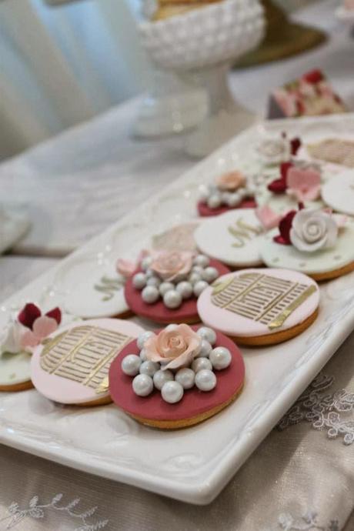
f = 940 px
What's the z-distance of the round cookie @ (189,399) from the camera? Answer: About 47.3 centimeters.
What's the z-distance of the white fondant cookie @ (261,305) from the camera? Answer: About 52.6 centimeters.
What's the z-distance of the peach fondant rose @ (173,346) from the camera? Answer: About 48.4 centimeters.
